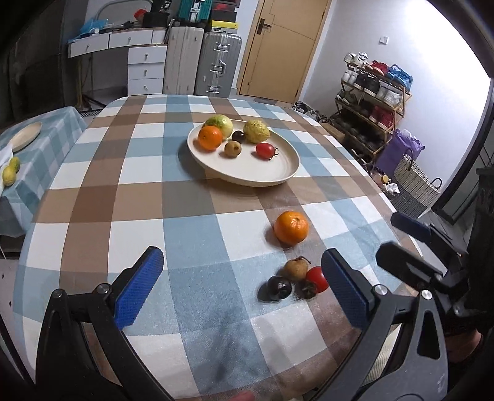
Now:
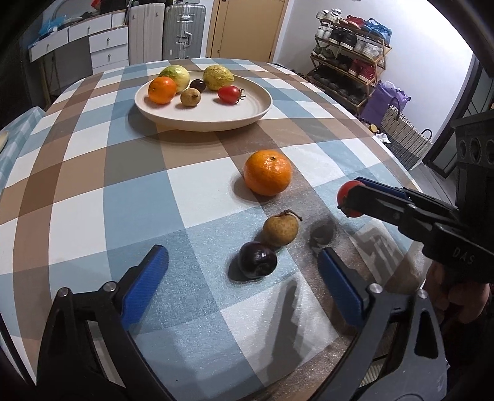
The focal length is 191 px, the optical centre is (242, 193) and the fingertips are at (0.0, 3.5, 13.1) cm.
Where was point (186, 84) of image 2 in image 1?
[229, 134]
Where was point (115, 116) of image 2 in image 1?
[166, 152]
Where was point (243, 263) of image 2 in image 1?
[270, 289]
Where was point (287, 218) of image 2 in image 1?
[301, 262]
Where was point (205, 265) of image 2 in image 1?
[242, 288]
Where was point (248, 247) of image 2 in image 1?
[274, 279]
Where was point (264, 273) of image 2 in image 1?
[282, 297]
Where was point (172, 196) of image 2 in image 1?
[220, 236]
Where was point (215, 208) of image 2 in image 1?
[252, 249]
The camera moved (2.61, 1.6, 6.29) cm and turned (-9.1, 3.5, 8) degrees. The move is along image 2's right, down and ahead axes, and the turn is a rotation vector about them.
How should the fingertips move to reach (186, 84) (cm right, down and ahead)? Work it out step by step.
Match in image 1: (229, 134)
Lens distortion: too large to triangulate
Depth by eye ≈ 25.9 cm
Right of the camera ≈ -9.0 cm
Down from the camera ≈ -17.3 cm
Offset = (right, down, depth) − fingertips = (-9.0, -17.3, 25.9) − (0.0, 3.5, 13.1) = (-9.0, -20.8, 12.8) cm
Would closing now pinch that exact spot? no
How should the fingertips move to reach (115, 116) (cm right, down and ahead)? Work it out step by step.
Match in image 1: (166, 152)
Lens distortion: too large to triangulate
Depth by eye ≈ 21.6 cm
Right of the camera ≈ -18.4 cm
Down from the camera ≈ -11.2 cm
Offset = (right, down, depth) − fingertips = (-18.4, -11.2, 21.6) − (0.0, 3.5, 13.1) = (-18.4, -14.7, 8.5) cm
Would closing now pinch that exact spot? no
